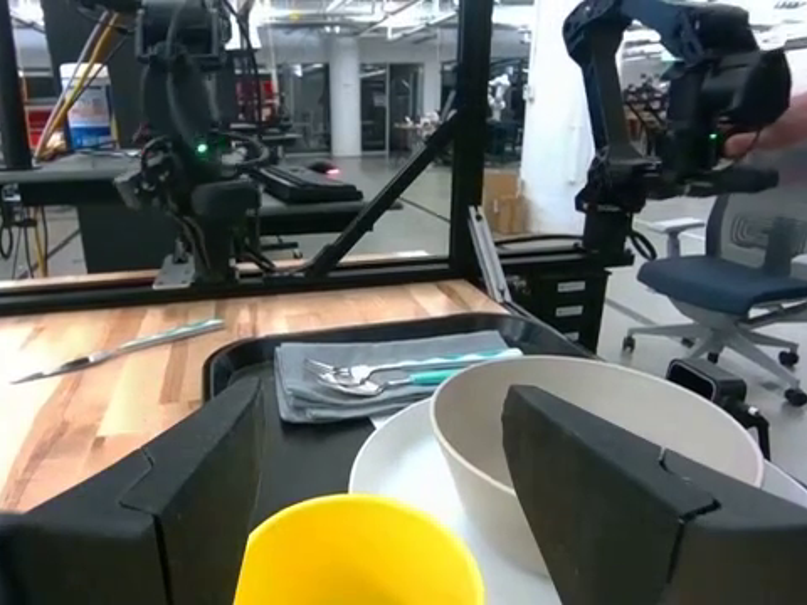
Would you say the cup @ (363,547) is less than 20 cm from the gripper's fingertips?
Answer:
Yes.
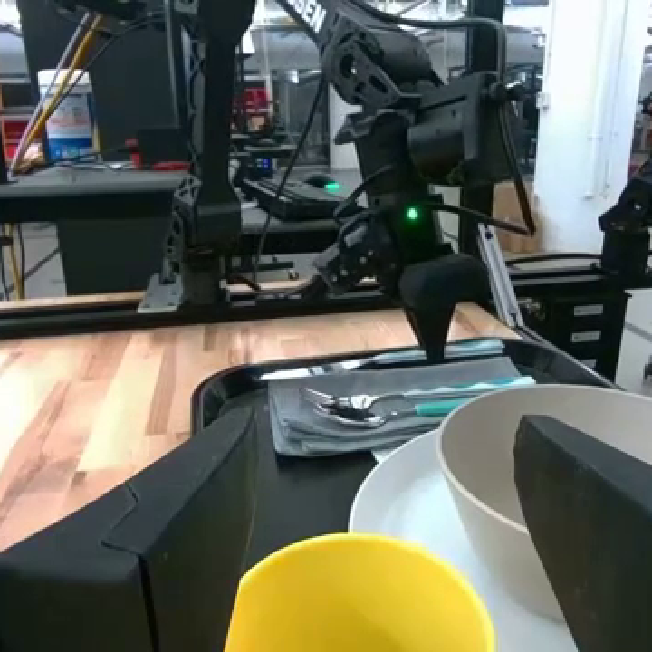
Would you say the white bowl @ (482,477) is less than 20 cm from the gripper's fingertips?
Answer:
No.
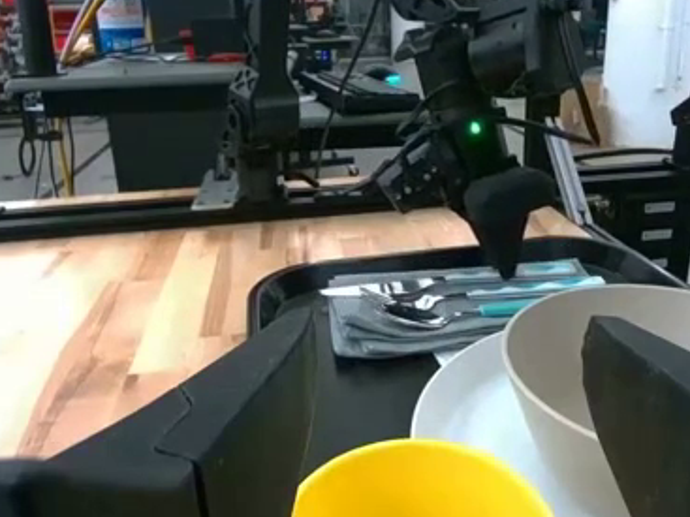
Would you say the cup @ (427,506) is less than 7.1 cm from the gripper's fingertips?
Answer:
No.
